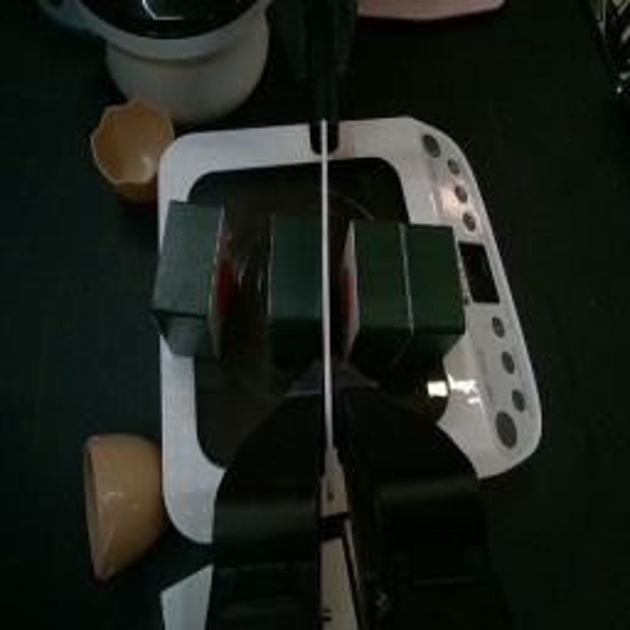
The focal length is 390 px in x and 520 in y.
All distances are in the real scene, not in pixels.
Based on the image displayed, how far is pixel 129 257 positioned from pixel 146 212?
0.023m

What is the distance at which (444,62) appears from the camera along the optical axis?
0.949ft

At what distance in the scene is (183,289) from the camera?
145mm

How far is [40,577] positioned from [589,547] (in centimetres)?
26.5

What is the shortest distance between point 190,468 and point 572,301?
23.1cm

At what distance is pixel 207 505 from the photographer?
15.2cm

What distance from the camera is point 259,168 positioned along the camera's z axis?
0.210 meters

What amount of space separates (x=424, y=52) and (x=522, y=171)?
0.327 ft

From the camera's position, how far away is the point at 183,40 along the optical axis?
0.670 ft

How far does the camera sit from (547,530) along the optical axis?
0.196 meters

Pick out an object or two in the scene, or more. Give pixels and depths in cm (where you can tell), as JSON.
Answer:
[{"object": "knife", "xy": [323, 247]}, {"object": "roll", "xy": [308, 291]}, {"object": "scale", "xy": [468, 247], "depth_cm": 21.3}]

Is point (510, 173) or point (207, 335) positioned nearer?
point (207, 335)

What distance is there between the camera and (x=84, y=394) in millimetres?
196

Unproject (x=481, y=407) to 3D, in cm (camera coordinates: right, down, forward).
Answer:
(7.9, 3.2, 18.5)

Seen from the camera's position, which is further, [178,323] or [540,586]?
[540,586]

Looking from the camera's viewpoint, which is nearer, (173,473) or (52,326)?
(173,473)

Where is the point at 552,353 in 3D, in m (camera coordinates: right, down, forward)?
(0.139, 0.016, 0.225)

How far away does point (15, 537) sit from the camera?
176mm
